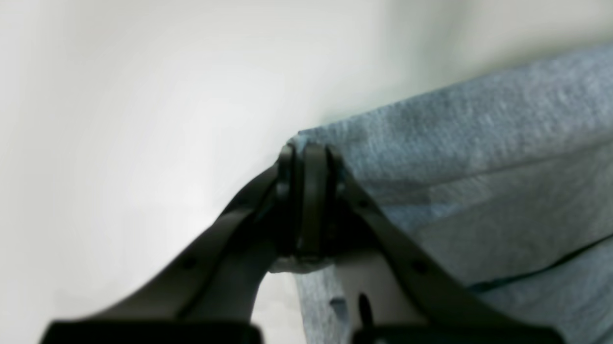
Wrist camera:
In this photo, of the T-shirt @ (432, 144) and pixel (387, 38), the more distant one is pixel (387, 38).
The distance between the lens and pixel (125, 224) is 16.1 cm.
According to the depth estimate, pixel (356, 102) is 16.8 cm from the camera.
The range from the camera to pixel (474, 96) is 14.3 cm.
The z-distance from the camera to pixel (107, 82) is 15.7 cm.
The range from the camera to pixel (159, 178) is 16.2 cm.
